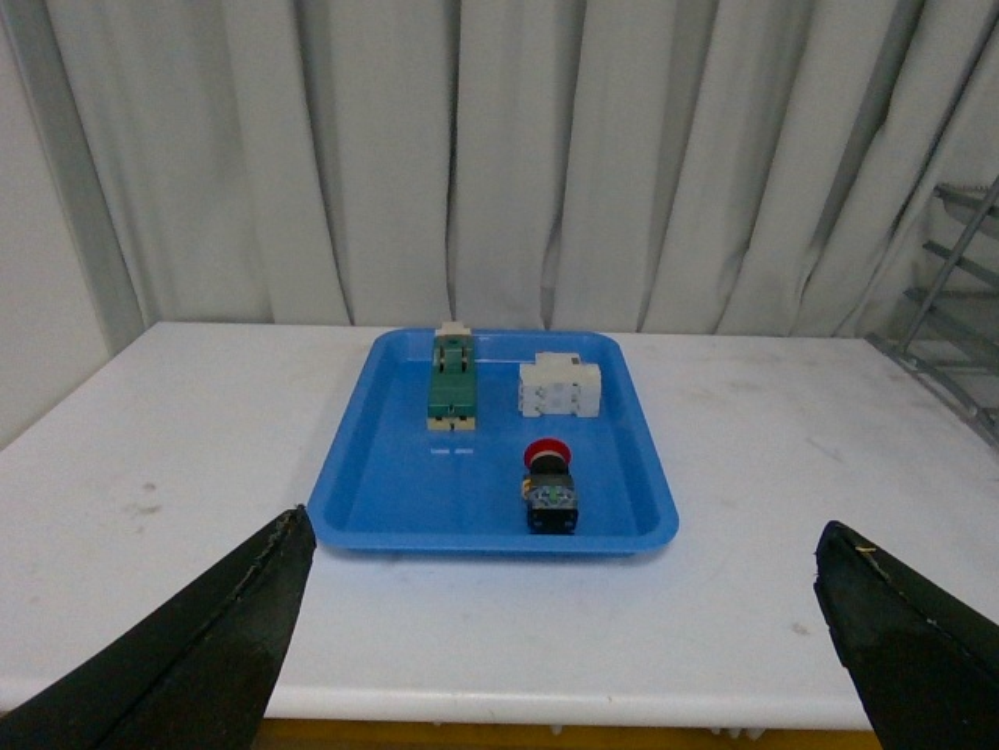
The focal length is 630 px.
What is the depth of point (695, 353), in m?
0.712
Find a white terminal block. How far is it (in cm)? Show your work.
Location: (559, 386)
Opposite edges: (520, 384), (600, 384)
Size in pixels = 600 − 520 = 80 px
Actual size ≈ 7.4 cm
Distance = focal length × actual size ÷ size in pixels = 630 × 7.4 ÷ 80 = 58.3 cm
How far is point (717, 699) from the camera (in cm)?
35.3
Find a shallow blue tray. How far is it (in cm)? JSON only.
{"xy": [406, 483], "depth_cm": 51.0}
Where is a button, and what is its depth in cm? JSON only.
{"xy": [550, 483], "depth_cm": 46.3}
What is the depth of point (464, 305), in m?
0.719
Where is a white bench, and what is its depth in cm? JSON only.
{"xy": [155, 471], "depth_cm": 51.8}
